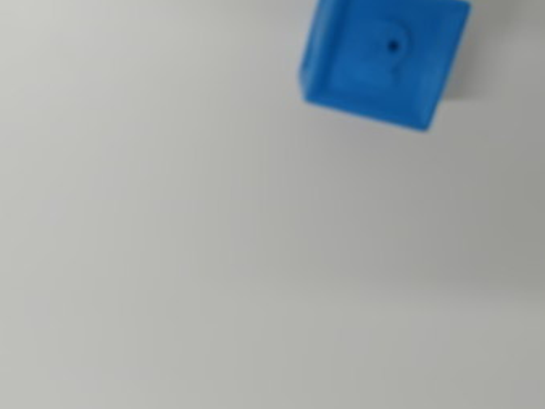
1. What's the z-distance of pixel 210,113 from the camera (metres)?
Roughly 0.39 metres from the viewpoint.
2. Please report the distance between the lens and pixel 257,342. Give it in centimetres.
Pixel 257,342 sits about 42 centimetres away.
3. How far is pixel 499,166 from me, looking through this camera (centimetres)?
Maybe 39 centimetres.
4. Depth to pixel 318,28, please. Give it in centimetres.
Roughly 34 centimetres from the viewpoint.
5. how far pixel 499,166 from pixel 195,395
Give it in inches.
~8 inches
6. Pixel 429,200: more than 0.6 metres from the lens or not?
No.
